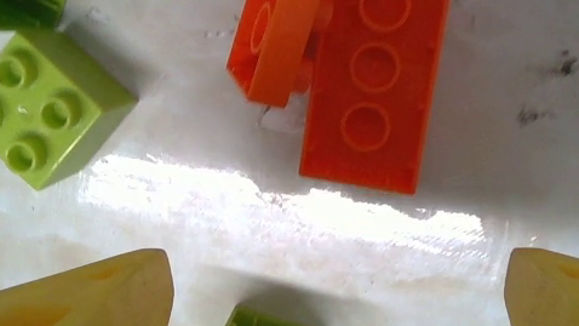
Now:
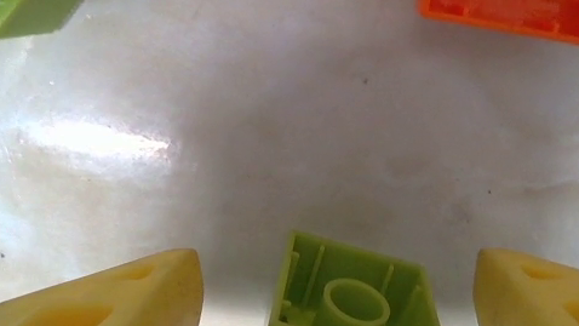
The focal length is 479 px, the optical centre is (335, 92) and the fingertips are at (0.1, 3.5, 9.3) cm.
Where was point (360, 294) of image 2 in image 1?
out of view
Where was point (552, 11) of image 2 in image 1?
[385, 172]
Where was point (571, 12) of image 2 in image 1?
[396, 173]
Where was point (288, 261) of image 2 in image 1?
out of view
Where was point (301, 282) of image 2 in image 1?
out of view
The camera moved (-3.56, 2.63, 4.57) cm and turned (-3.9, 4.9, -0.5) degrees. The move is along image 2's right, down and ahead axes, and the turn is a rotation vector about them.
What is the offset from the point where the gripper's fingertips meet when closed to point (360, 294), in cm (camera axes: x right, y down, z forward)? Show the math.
Same point in image 1: out of view, so can't triangulate
Depth ~ 9.5 cm
Right of the camera = (x - centre x) * depth / focal length = (360 - 335) * 9.5 / 479 = 0.5 cm
Down from the camera = (y - centre y) * depth / focal length = (294 - 92) * 9.5 / 479 = 4.0 cm
From the fingertips = (right, down, depth) - fingertips = (0.5, 4.0, 9.5) - (0.1, 3.5, 9.3) = (0.4, 0.5, 0.2) cm
Is that point where the fingertips would close? yes
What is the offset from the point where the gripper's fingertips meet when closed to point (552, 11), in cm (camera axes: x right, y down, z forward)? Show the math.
Same point in image 1: (385, 172)
Lens distortion: small
Without the rotation = (385, 172) rotated by (3.9, -4.9, 0.5) degrees = (343, 139)
Shift in x = 343 - 552 = -209 px
Pixels from centre = 343 - 335 = 8 px
Depth = (focal length * move right - pixels from centre * move ahead) / shift = (479 * (-3.56) - 8 * 4.57) / (-209) = (-1705.24 - 36.56) / (-209) = -1741.8 / (-209) = 8.3 cm
Right of the camera = (x - centre x) * depth / focal length = (552 - 335) * 8.3 / 479 = 3.8 cm
Down from the camera = (y - centre y) * depth / focal length = (11 - 92) * 8.3 / 479 = -1.4 cm
From the fingertips = (right, down, depth) - fingertips = (3.8, -1.4, 8.3) - (0.1, 3.5, 9.3) = (3.7, -4.9, -1.0) cm
Is that point where the fingertips would close? no
